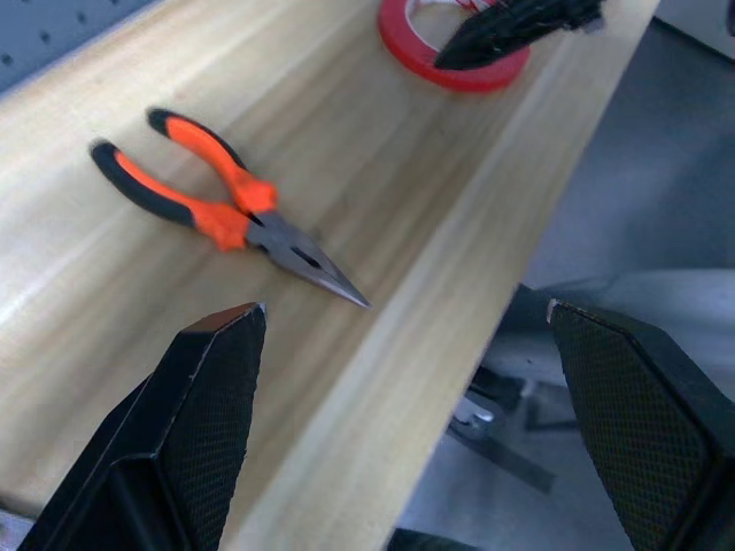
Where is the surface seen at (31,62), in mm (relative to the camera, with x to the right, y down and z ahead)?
(-194, -125, 259)

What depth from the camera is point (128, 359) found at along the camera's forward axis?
202 millimetres

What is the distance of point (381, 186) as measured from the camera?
27.1cm

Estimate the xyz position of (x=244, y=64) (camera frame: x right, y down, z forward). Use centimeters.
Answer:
(-7.9, -13.9, 29.2)

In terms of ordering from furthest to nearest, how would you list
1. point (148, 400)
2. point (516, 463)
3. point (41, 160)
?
point (516, 463), point (41, 160), point (148, 400)

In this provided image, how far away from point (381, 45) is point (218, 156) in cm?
16.0

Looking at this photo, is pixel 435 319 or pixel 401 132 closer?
pixel 435 319

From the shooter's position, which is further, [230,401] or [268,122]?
[268,122]

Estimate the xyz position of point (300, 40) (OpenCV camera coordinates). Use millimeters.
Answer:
(-46, -165, 312)

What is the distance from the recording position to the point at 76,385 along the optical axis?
0.193 meters

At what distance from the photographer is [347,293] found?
23.1cm

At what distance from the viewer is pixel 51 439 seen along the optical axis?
0.602 ft

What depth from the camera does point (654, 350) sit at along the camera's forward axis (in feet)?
0.237

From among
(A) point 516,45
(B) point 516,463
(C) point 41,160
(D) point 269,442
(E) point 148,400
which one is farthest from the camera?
(B) point 516,463

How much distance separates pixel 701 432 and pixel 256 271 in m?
0.202

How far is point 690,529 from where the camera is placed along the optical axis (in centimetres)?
6.1

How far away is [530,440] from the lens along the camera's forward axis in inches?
36.07

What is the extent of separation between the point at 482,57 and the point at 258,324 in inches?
10.61

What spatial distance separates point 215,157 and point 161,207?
4.1 centimetres

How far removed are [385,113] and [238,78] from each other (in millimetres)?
96

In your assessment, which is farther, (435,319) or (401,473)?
(435,319)

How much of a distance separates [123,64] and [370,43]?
0.164m

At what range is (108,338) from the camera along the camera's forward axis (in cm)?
20.4
